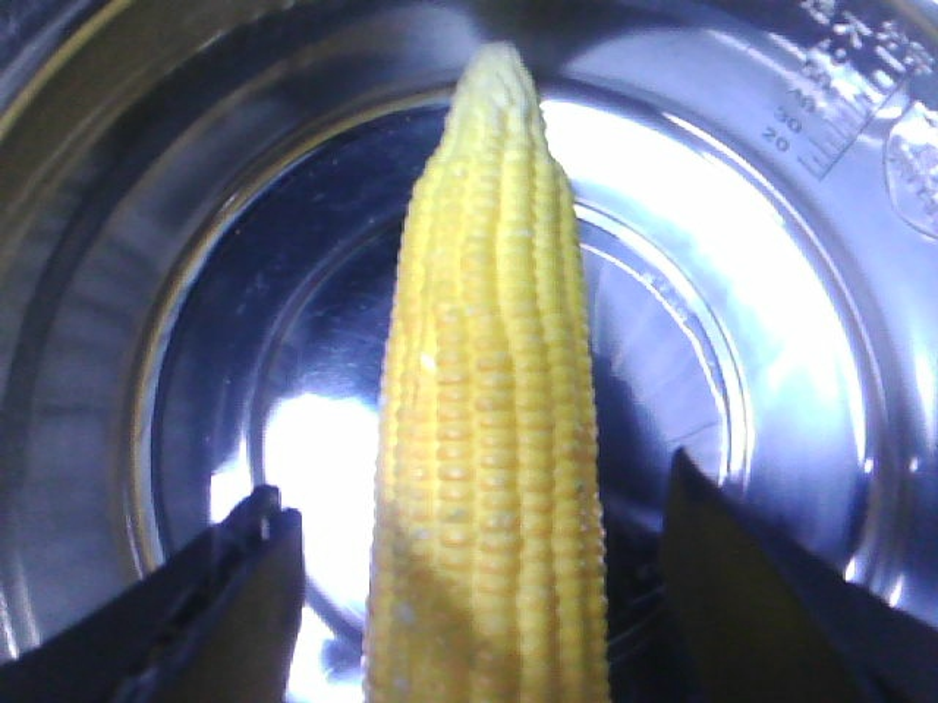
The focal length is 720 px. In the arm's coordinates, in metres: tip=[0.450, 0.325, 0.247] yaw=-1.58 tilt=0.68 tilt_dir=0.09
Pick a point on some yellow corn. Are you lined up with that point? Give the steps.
Yellow corn: at (490, 441)
Going straight down, the gripper lands at: (490, 538)
Gap right in the image ~ 0.000 m
Gap up in the image ~ 0.019 m
Image right, in the arm's axes = (cos(yaw), sin(yaw)) = (cos(-1.58), sin(-1.58)) = (-0.009, -1.000)
Image up, in the arm's axes = (-sin(yaw), cos(yaw)) = (1.000, -0.009)
Move = gap right * image right + gap up * image up = 0.000 * (-0.009, -1.000) + 0.019 * (1.000, -0.009) = (0.019, 0.000) m
Target = tip + move = (0.450, 0.325) + (0.019, 0.000) = (0.469, 0.325) m
Distance to move = sqrt(0.019**2 + 0.000**2) = 0.019 m
Lined up (within 0.02 m)? 0.019 < 0.02, so yes
